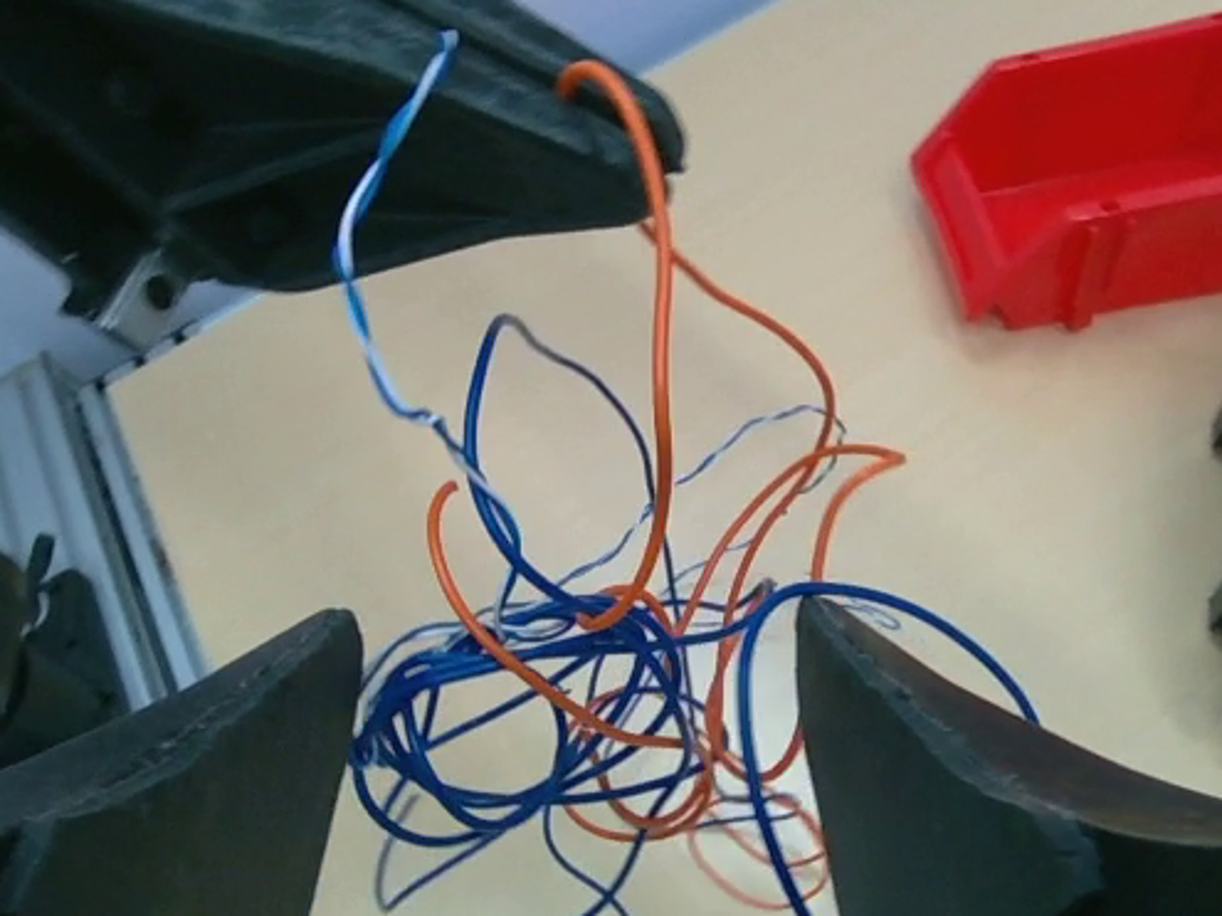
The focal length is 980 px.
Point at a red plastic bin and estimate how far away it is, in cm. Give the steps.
Pixel: (1144, 166)
Edge pixels: (1129, 34), (1185, 295)
Size in pixels = sqrt((1185 - 1129)^2 + (295 - 34)^2) = 267 px
True size ≈ 13.0 cm
Depth = focal length * true size / size in pixels = 980 * 13.0 / 267 = 47.7 cm
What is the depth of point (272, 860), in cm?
10.5
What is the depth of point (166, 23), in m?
0.124
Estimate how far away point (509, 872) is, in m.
0.395
